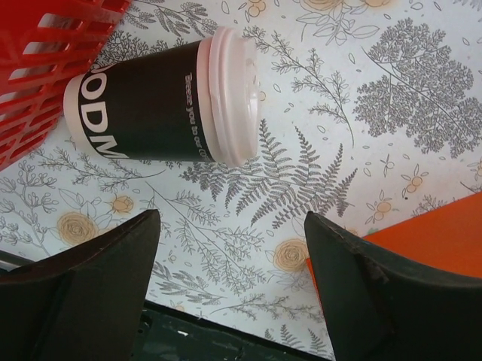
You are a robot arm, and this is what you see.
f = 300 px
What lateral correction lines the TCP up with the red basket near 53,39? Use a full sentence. Relative to the jaws, the side-to-side position of the red basket near 53,39 is 8.8 cm left.
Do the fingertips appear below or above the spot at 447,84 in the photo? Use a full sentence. In the photo, the fingertips are below the spot at 447,84.
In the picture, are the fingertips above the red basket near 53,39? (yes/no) No.
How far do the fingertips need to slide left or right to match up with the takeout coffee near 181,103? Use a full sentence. Centering the tool tip on the takeout coffee near 181,103 calls for a sideways translation of 2.9 cm left.
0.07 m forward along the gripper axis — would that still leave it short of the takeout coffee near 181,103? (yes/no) no
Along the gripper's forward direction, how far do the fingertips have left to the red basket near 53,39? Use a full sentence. The along-axis distance from the fingertips to the red basket near 53,39 works out to 6.3 cm.
